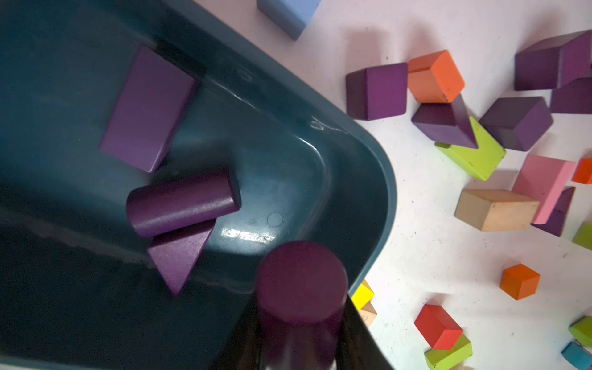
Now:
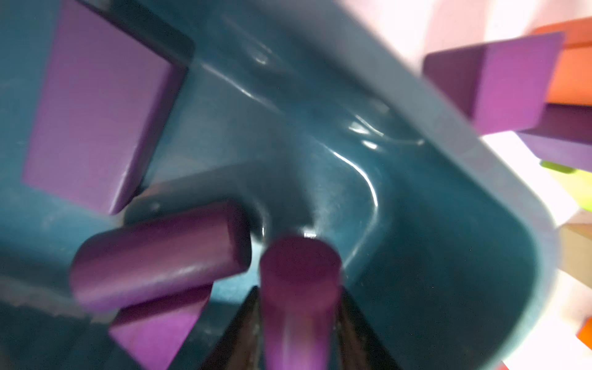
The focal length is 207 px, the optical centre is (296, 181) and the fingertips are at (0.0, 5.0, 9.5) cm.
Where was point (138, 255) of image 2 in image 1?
[170, 195]
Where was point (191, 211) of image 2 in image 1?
[203, 171]
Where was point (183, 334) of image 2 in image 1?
[196, 251]
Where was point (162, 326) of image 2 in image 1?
[182, 245]
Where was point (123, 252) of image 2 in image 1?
[160, 194]
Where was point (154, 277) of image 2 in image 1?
[180, 210]
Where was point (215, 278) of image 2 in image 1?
[219, 215]
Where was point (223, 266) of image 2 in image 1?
[225, 206]
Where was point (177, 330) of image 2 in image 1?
[192, 249]
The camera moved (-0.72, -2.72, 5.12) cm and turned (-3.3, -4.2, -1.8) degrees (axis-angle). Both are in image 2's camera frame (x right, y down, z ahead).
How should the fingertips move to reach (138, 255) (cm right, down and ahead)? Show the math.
In image 1: (170, 195)
Lens distortion: small
Corrected for the turn = (170, 195) rotated by (3.3, 4.2, 1.8) degrees = (190, 179)
Parallax in y = 179 - 255 = -76 px
Pixels from centre = 179 - 181 = -2 px
Depth = (focal length * move down - pixels from centre * move ahead) / parallax = (207 * (-2.72) - (-2) * 5.12) / (-76) = (-563.04 - (-10.24)) / (-76) = -552.8 / (-76) = 7.3 cm
Right of the camera: about -5.6 cm
Down from the camera: about 2.4 cm
From the fingertips = (right, down, depth) - fingertips = (-5.6, 2.4, 7.3) - (0.0, 5.0, 9.5) = (-5.6, -2.6, -2.2) cm
Between the fingers? no
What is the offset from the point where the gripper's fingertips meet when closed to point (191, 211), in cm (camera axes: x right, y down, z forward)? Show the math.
In image 1: (203, 171)
Lens distortion: small
Corrected for the turn = (203, 171) rotated by (3.3, 4.2, 1.8) degrees = (221, 157)
Parallax in y = 157 - 211 = -54 px
Pixels from centre = 157 - 181 = -24 px
Depth = (focal length * move down - pixels from centre * move ahead) / parallax = (207 * (-2.72) - (-24) * 5.12) / (-54) = (-563.04 - (-122.88)) / (-54) = -440.16 / (-54) = 8.2 cm
Right of the camera = (x - centre x) * depth / focal length = (191 - 296) * 8.2 / 207 = -4.2 cm
Down from the camera = (y - centre y) * depth / focal length = (211 - 181) * 8.2 / 207 = 1.2 cm
From the fingertips = (right, down, depth) - fingertips = (-4.2, 1.2, 8.2) - (0.0, 5.0, 9.5) = (-4.2, -3.8, -1.3) cm
Between the fingers? no
